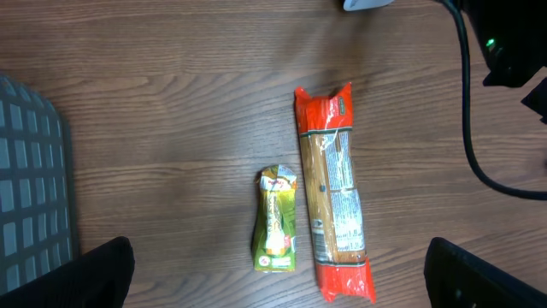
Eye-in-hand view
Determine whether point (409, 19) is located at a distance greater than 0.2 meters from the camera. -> Yes
